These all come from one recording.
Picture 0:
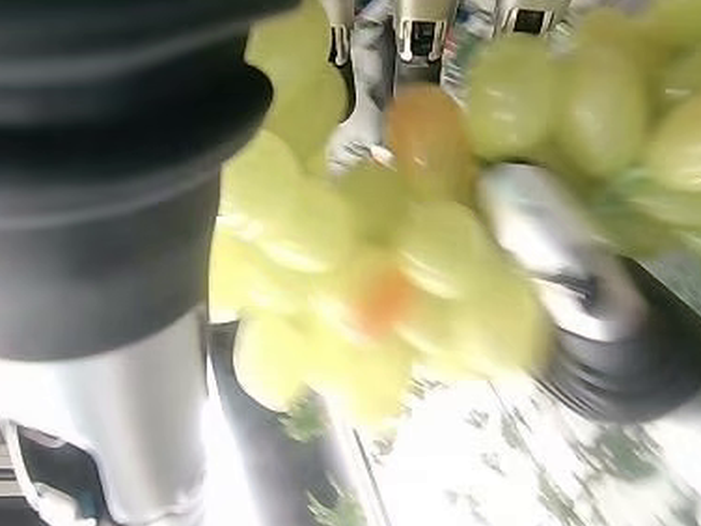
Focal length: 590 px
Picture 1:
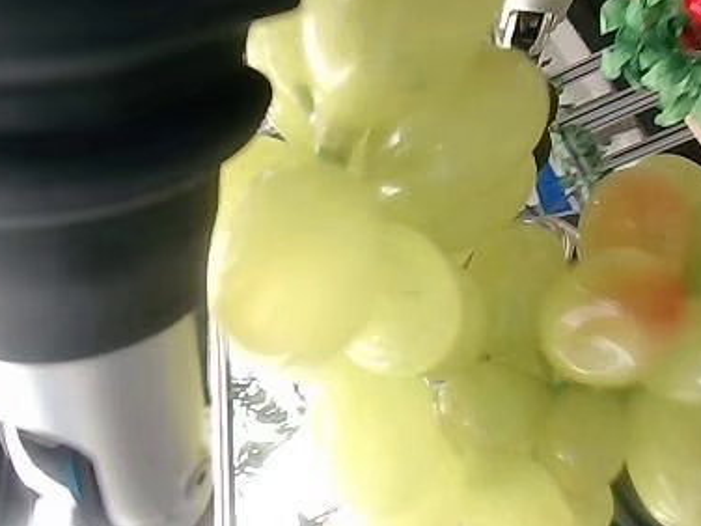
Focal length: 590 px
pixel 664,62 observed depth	0.984 m
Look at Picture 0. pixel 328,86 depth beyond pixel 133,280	0.070 m
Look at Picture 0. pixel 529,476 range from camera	1.064 m
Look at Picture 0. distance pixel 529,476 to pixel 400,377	1.029 m
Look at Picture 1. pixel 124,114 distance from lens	0.097 m
